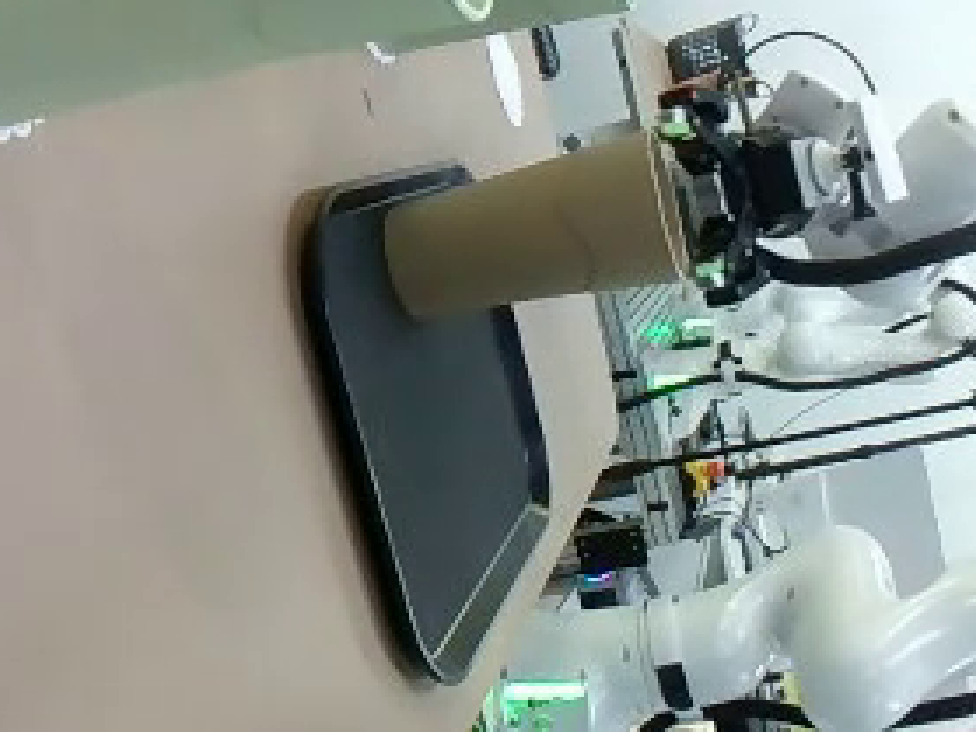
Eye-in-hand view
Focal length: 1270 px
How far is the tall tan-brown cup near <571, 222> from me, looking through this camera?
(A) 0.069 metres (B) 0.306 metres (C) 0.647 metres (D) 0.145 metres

(C)

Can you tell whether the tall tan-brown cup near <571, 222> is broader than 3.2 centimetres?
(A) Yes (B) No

(A)

